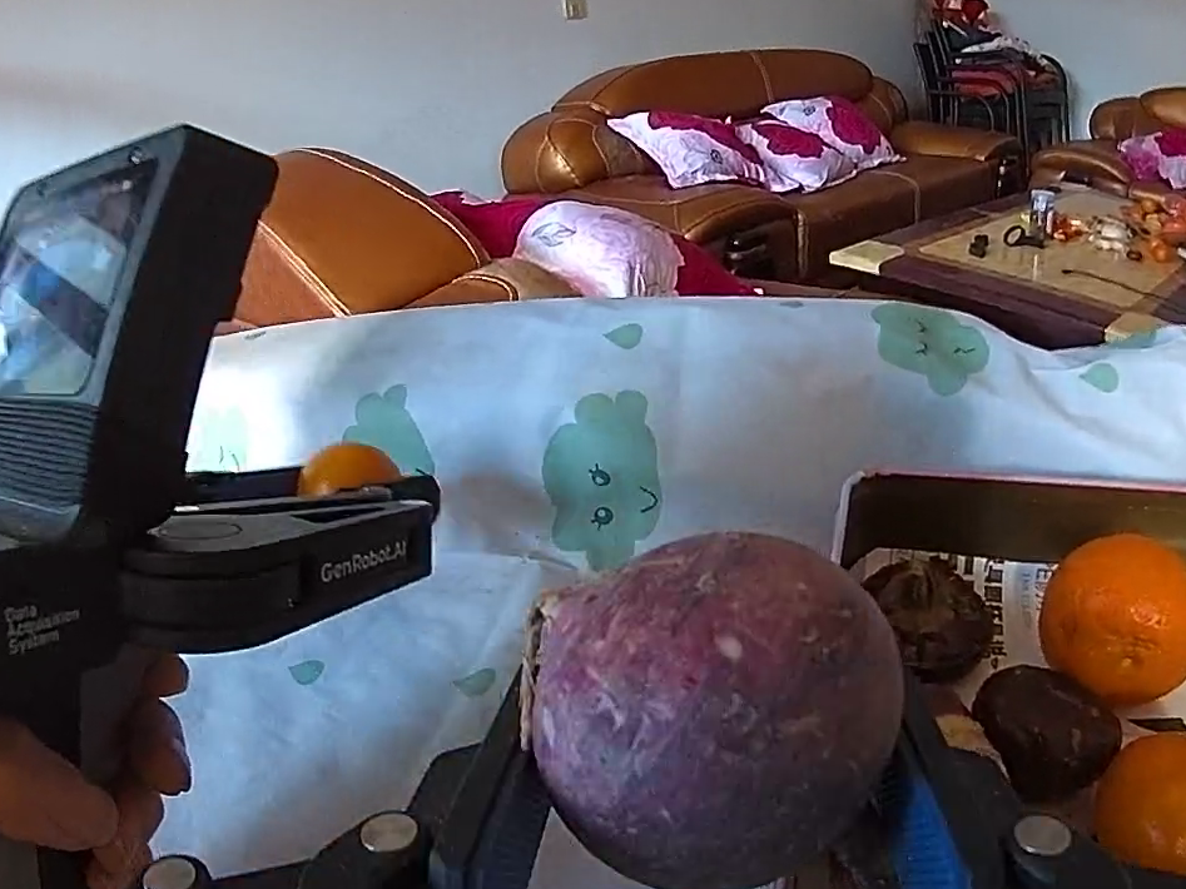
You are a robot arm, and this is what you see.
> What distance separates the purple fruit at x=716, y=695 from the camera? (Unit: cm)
I'd estimate 8.1 centimetres.
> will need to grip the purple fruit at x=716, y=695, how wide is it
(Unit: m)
About 0.046 metres.
